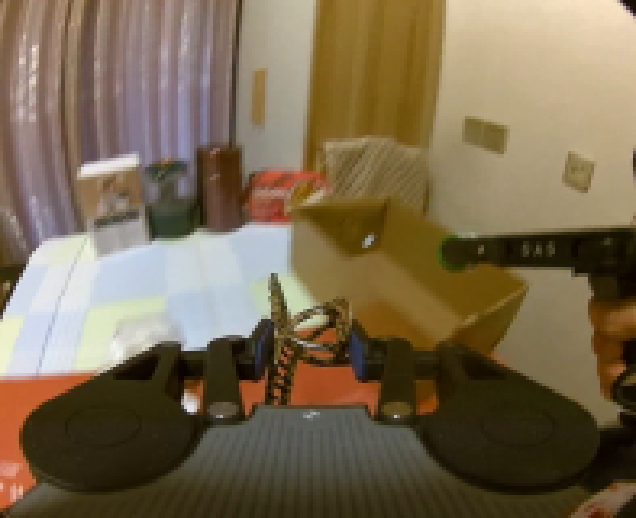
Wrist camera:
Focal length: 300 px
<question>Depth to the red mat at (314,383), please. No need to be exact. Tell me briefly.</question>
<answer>Roughly 14 inches.</answer>
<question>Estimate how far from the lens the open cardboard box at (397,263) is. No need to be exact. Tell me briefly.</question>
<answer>The depth is 23 inches.</answer>
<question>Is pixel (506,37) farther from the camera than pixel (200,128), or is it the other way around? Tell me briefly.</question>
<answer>Pixel (200,128).</answer>
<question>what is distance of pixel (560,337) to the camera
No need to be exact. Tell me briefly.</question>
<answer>25 inches from the camera.</answer>
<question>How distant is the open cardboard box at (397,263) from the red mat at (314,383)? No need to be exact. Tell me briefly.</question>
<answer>Estimated: 13 inches.</answer>
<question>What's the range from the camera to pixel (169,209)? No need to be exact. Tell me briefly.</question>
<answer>Estimated at 23 inches.</answer>
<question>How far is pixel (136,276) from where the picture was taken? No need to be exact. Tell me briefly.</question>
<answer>19 inches.</answer>
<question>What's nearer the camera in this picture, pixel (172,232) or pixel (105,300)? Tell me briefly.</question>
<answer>That's pixel (105,300).</answer>
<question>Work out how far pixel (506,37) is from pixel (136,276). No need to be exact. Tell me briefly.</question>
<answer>It comes to 46 inches.</answer>
